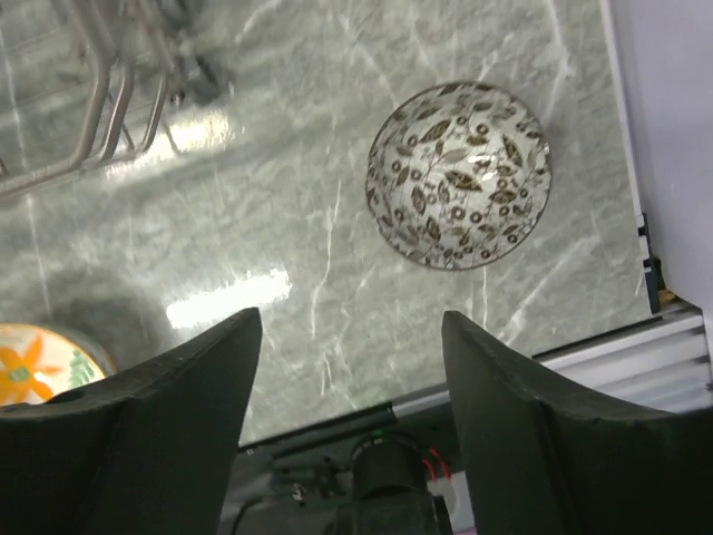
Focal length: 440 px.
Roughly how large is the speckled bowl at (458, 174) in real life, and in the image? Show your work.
Actual span ≈ 11.7 cm
Edges: (457, 81), (457, 270)
Span in pixels = 270 - 81 = 189 px
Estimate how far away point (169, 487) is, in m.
0.082
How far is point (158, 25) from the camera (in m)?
0.295
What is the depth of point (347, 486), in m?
0.400
